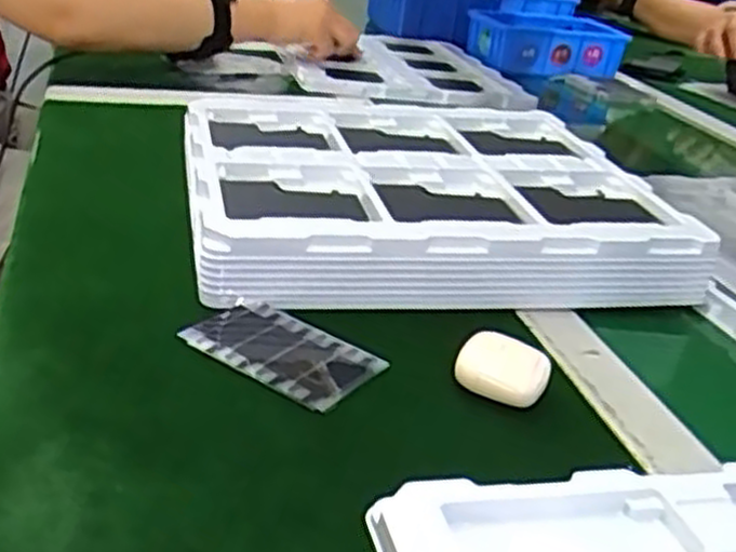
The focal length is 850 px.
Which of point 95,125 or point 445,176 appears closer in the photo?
point 445,176

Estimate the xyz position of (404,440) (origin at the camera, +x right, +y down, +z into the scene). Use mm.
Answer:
(18, 79, 411)

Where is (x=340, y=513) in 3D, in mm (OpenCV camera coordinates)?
(-11, 100, 357)

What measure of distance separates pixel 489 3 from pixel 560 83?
7.40 inches

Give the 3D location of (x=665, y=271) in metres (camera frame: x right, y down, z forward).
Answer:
(0.194, -0.003, 0.570)

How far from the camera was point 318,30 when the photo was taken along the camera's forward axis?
1028 millimetres

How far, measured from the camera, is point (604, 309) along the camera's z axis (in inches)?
22.46

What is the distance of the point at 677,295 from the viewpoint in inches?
22.95

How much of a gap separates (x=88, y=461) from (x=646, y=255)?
0.375m

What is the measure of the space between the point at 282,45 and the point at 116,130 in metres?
0.321

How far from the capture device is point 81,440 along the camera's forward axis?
37.2 cm

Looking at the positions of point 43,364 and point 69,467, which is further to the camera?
point 43,364

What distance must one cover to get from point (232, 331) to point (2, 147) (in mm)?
677

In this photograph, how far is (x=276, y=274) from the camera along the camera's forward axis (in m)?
0.500

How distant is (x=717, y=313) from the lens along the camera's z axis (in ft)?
1.994

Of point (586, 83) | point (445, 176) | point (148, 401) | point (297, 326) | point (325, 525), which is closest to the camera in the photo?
point (325, 525)

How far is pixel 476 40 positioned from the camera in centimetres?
126.0

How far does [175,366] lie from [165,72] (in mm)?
614

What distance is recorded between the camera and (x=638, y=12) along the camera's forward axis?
1732mm

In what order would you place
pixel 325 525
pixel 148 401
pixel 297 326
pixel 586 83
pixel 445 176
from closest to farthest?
pixel 325 525 < pixel 148 401 < pixel 297 326 < pixel 445 176 < pixel 586 83

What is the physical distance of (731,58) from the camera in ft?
4.390

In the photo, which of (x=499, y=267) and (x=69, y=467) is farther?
(x=499, y=267)

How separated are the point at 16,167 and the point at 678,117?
861 mm
